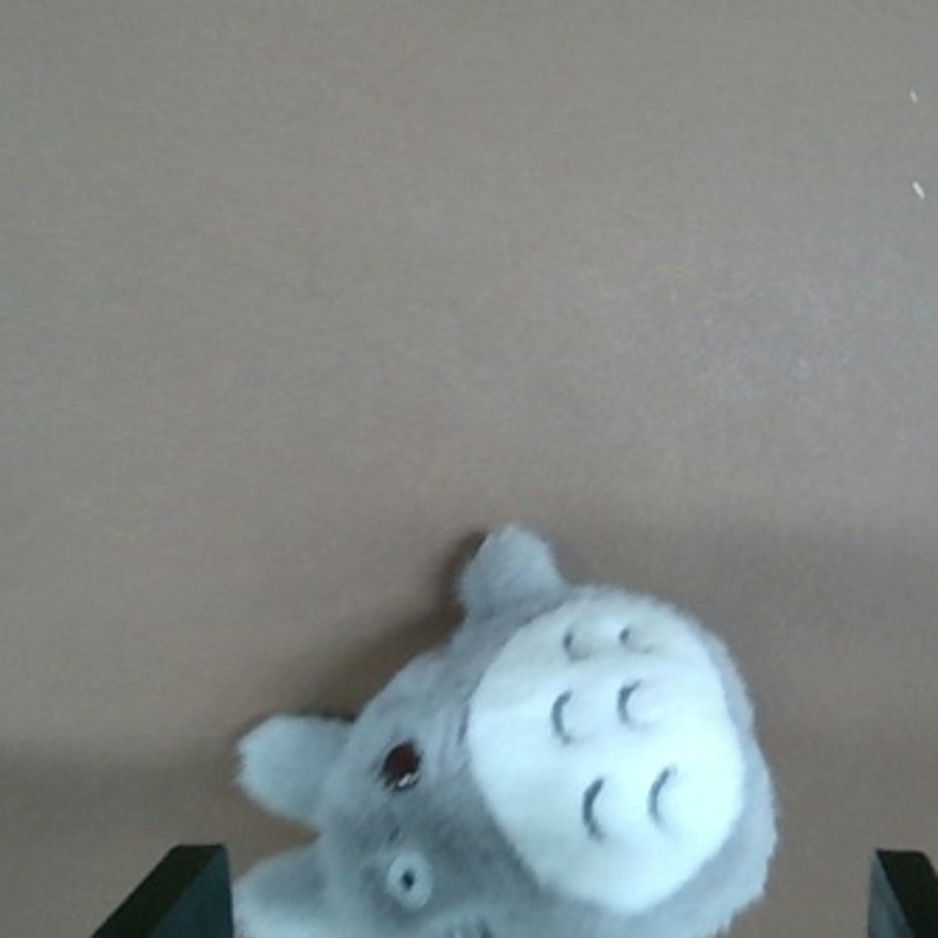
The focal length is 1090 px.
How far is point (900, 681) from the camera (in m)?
0.300
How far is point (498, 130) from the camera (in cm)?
24.8
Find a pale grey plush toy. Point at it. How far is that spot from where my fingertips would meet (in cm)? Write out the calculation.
Where the fingertips would meet: pixel (550, 912), depth ≈ 16.4 cm
Pale grey plush toy: pixel (537, 818), depth ≈ 18.3 cm
Ahead = object depth - fingertip depth = 18.3 - 16.4 = 1.9 cm
Right of the fingertips ≈ -0.3 cm
Down from the fingertips ≈ -0.9 cm
Distance = √(ahead² + right² + down²) = √(1.9² + (-0.3)² + (-0.9)²) = 2.1 cm
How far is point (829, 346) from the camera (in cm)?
28.3
